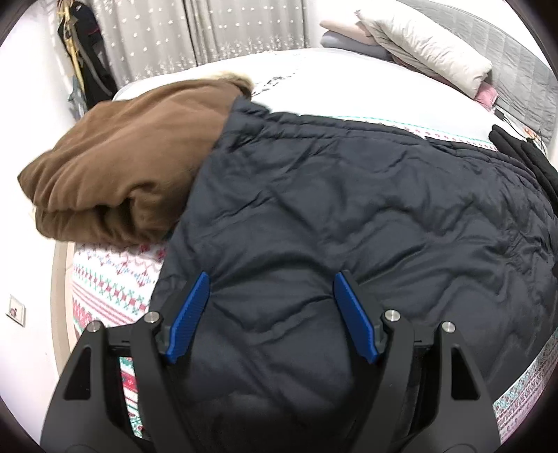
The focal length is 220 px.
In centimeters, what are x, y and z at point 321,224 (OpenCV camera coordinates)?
(3.2, 0.1, 13.2)

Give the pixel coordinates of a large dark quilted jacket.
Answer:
(349, 209)

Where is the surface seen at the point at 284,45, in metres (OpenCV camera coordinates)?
(0.167, -2.147, 1.924)

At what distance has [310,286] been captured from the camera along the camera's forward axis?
11.3 cm

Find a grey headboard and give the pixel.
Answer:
(523, 70)

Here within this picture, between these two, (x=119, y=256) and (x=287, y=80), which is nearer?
(x=119, y=256)

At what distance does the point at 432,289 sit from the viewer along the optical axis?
0.10 meters

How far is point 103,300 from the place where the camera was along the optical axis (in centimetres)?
15.5

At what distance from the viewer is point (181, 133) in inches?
8.06

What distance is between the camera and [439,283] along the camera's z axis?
4.06 inches

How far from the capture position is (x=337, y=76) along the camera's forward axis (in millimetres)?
585

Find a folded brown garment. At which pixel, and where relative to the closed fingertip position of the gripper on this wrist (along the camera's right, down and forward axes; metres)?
(122, 167), offset (-0.133, -0.085, 0.025)

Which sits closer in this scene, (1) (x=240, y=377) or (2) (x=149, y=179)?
(1) (x=240, y=377)

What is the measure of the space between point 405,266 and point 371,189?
0.06 m

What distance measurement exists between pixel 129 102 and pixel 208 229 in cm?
35.8

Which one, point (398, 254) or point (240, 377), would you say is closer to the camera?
point (240, 377)

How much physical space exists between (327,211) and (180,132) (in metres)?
0.18

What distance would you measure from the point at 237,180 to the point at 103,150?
0.16 metres

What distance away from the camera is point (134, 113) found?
0.27 metres

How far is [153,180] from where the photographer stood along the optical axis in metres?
0.15
